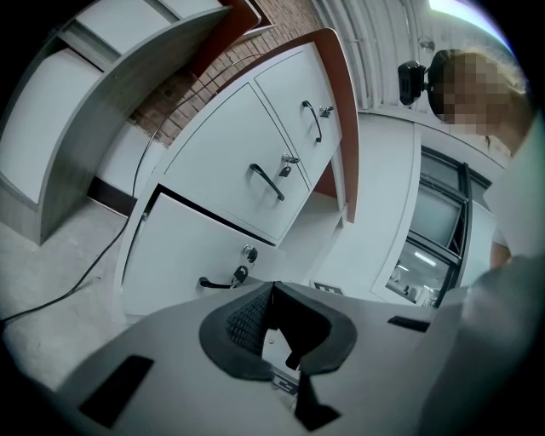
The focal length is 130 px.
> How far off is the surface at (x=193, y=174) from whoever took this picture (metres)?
0.146 m
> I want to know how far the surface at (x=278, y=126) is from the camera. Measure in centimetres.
20.3 cm
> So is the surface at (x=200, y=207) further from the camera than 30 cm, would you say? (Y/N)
N
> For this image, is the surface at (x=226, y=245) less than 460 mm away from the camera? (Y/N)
Y
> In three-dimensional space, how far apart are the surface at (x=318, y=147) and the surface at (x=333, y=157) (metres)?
0.169 m
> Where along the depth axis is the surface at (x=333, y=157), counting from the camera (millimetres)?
435 mm
